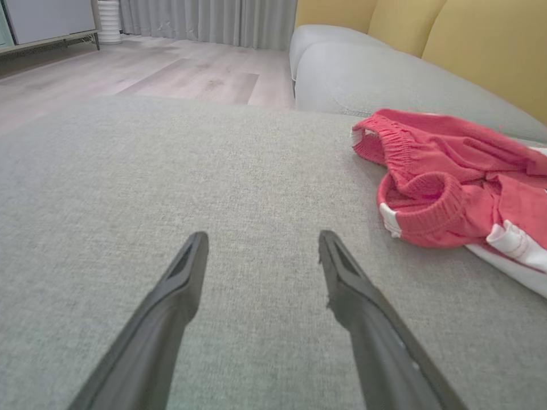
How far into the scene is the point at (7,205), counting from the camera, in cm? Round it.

The point at (7,205) sits about 19cm away.

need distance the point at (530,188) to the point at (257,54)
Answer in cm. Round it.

Approximately 321cm.

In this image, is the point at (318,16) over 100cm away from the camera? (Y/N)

Y

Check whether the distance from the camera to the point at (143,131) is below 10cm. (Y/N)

N

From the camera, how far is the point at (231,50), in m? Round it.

3.04m from the camera.

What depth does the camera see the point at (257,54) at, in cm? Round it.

298cm from the camera.

